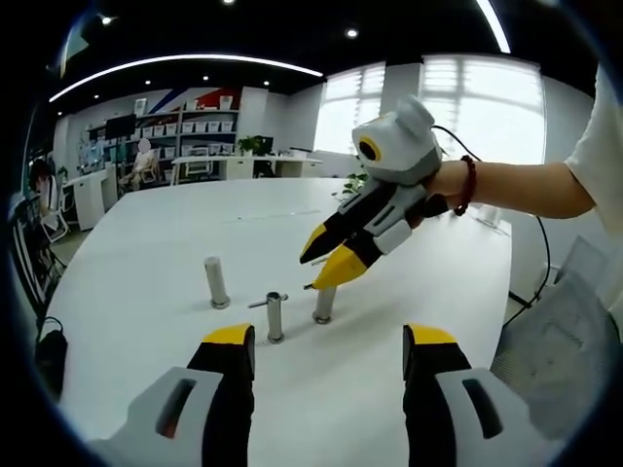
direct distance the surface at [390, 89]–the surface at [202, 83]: 442.7 centimeters
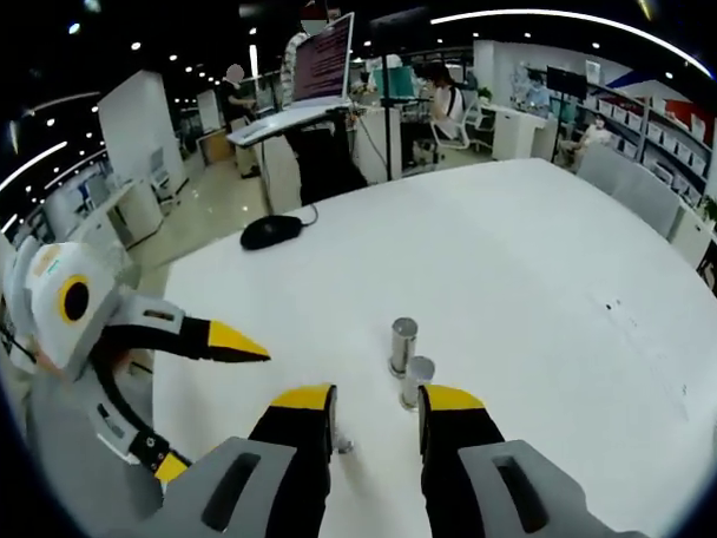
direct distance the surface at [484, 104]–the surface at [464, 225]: 360.5 centimeters
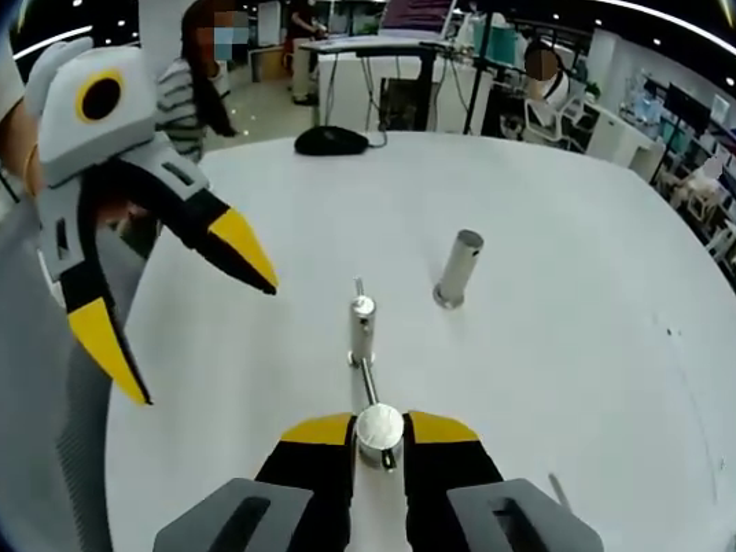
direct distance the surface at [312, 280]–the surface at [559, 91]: 226.3 centimeters
